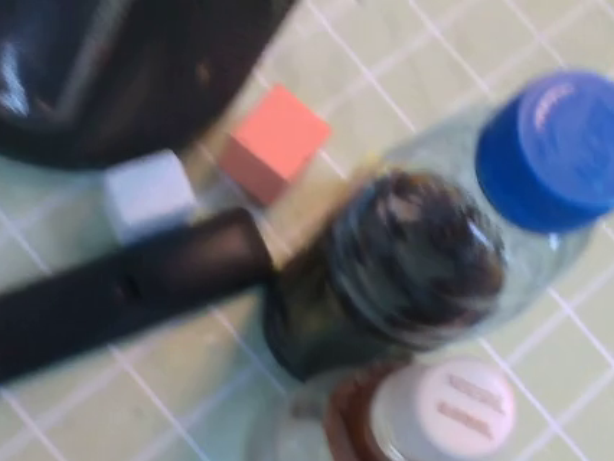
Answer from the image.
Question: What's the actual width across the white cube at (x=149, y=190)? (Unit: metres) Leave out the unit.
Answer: 0.038

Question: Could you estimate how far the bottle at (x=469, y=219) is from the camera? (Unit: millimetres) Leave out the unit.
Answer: 242

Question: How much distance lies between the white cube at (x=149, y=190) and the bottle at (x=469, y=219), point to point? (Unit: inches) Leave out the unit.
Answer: 6.7

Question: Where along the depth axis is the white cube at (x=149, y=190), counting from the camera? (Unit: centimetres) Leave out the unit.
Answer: 37.4

